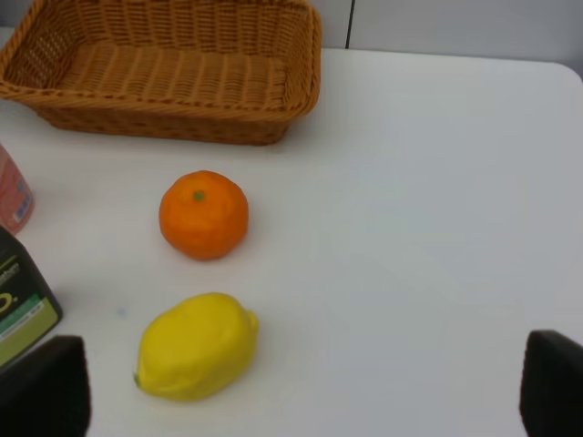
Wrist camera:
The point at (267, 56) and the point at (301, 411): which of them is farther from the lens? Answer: point at (267, 56)
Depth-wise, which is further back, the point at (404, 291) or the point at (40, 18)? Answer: point at (40, 18)
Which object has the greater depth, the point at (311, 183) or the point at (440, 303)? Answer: point at (311, 183)
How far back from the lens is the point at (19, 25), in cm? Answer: 55.1
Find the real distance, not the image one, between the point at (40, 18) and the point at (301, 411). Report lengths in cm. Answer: 47.0
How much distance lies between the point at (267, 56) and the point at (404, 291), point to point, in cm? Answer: 32.6
